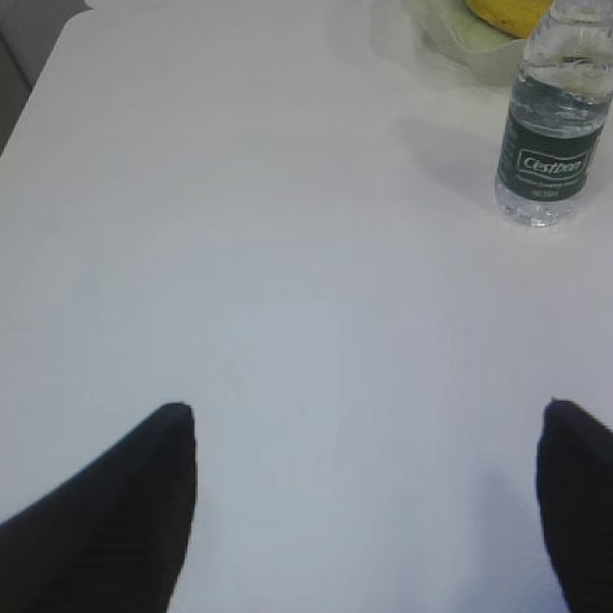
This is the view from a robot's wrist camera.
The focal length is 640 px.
(1) Can you tell me the distance from the gripper's fingers to the bottle located at 569,69?
Solution: About 30.0 centimetres
